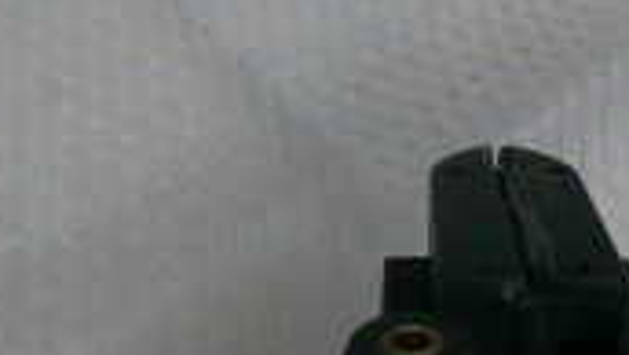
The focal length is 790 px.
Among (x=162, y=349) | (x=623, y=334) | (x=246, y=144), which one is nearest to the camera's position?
(x=623, y=334)

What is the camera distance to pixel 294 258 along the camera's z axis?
0.495 ft

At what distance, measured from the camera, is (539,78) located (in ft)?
0.551

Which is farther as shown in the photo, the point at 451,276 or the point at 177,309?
the point at 177,309

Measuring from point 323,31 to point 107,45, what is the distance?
4.7cm

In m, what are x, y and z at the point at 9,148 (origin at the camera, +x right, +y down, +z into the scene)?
(-0.060, -0.006, 0.167)

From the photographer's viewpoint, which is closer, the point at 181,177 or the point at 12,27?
the point at 181,177

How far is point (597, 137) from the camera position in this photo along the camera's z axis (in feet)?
0.521

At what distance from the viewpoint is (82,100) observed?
0.172m

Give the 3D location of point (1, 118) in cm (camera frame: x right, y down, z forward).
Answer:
(-6.2, -1.2, 17.0)

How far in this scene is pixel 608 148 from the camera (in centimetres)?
15.7

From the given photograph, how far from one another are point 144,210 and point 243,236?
2.0cm

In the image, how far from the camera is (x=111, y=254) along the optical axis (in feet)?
0.503

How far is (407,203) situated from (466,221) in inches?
2.63

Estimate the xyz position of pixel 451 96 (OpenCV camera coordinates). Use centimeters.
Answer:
(3.0, -1.7, 16.7)

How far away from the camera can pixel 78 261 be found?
0.153 metres

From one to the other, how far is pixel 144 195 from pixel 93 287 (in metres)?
0.020

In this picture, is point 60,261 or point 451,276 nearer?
point 451,276

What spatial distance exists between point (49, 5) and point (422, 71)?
0.279ft

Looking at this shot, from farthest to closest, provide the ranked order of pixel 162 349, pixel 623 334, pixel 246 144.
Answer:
pixel 246 144, pixel 162 349, pixel 623 334

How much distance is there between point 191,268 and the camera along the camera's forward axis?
0.151 m

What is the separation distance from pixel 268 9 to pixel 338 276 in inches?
2.68

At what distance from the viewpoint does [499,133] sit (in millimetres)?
161
